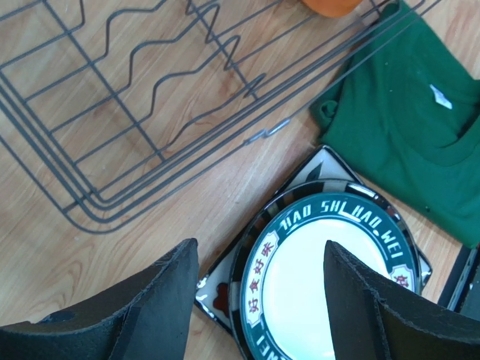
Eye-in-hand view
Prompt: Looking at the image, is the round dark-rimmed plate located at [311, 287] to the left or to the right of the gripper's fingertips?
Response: Right

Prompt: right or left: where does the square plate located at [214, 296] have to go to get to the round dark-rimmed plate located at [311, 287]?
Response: Right

